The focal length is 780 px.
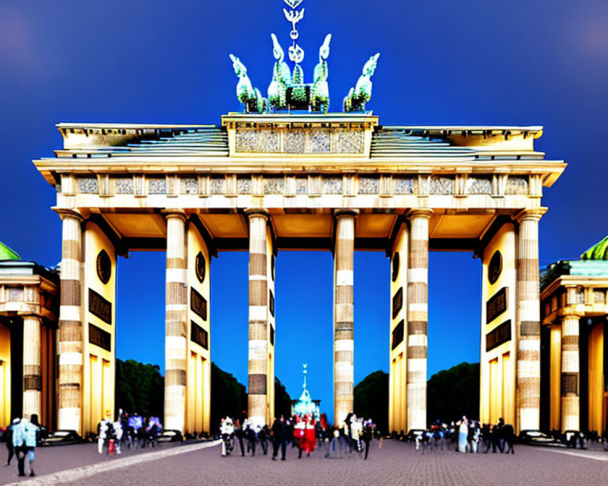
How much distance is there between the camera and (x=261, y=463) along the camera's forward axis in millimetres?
27500

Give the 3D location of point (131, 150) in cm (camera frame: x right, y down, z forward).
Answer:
(-1039, -555, 4700)

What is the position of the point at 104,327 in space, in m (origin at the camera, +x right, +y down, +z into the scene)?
(-12.85, 5.46, 50.19)

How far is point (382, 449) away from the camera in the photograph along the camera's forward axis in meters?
37.7

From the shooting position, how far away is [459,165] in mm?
44906

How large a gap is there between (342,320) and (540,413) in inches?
850

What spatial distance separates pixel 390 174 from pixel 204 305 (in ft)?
52.0

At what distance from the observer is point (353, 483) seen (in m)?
20.0

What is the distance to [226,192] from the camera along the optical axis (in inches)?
1802

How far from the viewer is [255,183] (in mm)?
45844

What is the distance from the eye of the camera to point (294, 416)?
120 feet

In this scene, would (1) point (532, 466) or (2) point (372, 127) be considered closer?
(1) point (532, 466)

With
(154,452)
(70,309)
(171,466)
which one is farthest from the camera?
(70,309)

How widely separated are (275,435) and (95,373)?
23.4 meters

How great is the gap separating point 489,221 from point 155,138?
72.0 ft

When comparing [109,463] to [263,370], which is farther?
[263,370]

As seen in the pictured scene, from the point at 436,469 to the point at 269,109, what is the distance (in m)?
30.3

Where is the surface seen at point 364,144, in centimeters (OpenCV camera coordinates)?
(360, -588, 4641)

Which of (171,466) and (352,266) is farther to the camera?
(352,266)

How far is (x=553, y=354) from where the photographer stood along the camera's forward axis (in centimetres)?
5400

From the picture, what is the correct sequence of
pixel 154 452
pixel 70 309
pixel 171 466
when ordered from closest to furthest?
pixel 171 466
pixel 154 452
pixel 70 309

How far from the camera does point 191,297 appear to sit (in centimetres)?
4719

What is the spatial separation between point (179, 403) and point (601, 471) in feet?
84.1
